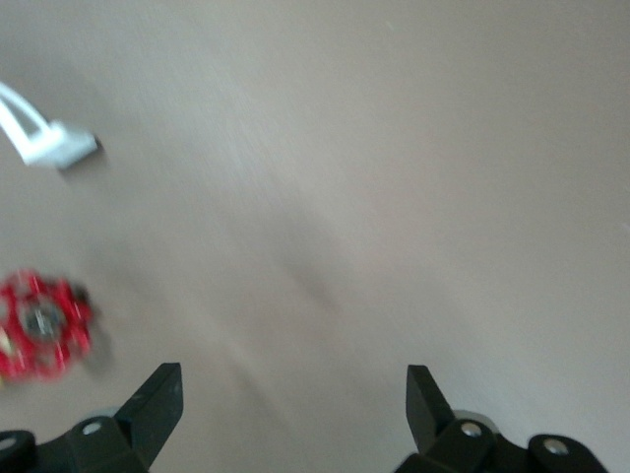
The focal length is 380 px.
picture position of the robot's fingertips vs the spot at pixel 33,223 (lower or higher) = lower
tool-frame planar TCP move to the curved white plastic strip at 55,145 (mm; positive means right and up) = [-123, +108]
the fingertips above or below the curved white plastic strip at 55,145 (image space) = below
